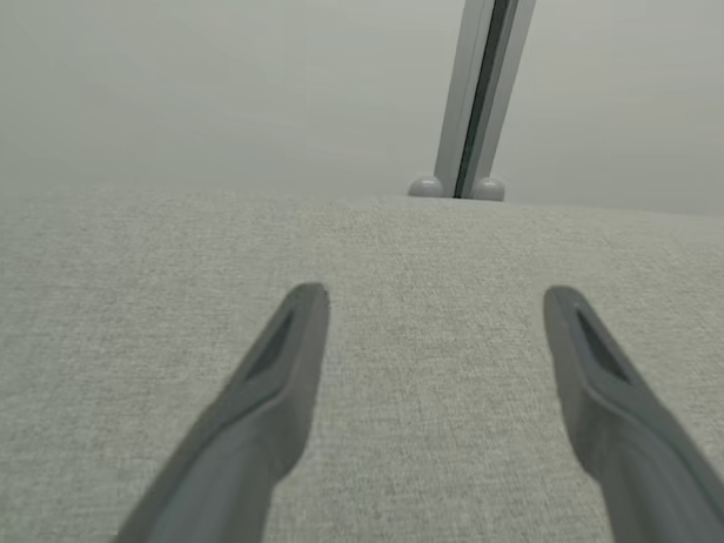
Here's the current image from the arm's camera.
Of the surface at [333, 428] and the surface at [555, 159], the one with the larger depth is the surface at [555, 159].
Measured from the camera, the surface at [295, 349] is eighty-nine millimetres away.
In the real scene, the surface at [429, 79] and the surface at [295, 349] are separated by five hundred forty-five millimetres, point to point.
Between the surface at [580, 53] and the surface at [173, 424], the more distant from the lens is the surface at [580, 53].
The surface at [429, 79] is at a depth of five hundred eighty-five millimetres.
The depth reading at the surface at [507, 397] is two hundred one millimetres.
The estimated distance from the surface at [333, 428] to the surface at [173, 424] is forty-eight millimetres.
